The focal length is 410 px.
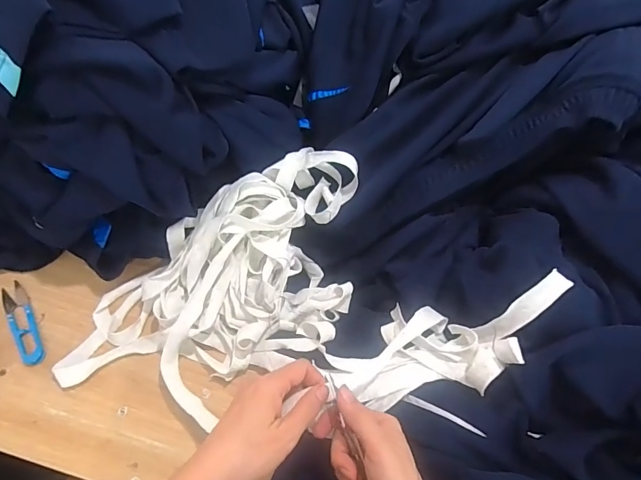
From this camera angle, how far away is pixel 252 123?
48.5 cm

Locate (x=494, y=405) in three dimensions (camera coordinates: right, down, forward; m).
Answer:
(0.164, 0.156, 0.385)

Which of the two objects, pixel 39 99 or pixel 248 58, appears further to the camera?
pixel 248 58

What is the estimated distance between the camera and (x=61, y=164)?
1.365 feet

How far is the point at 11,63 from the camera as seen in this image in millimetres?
365

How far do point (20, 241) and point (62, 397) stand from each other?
0.701 ft

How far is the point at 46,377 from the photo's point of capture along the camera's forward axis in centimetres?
47.6

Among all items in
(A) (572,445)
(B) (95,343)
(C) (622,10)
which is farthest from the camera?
(B) (95,343)

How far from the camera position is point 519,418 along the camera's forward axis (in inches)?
15.28

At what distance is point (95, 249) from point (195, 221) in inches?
4.72

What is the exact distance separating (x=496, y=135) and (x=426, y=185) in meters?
0.088

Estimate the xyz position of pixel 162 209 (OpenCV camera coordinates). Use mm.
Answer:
(-175, -34, 454)

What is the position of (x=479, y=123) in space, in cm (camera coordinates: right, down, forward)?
(17.2, -12.6, 44.3)

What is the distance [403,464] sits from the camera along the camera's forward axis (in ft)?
1.027

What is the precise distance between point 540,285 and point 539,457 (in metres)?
0.157

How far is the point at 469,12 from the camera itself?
45.4 centimetres

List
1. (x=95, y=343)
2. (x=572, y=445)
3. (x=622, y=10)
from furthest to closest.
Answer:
(x=95, y=343) → (x=622, y=10) → (x=572, y=445)

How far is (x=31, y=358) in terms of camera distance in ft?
1.583

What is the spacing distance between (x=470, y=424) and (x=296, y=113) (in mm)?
421

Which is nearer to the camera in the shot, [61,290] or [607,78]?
[607,78]

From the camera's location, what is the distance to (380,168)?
0.477 metres

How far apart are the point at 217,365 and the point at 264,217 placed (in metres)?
0.183

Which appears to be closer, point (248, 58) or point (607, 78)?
point (607, 78)
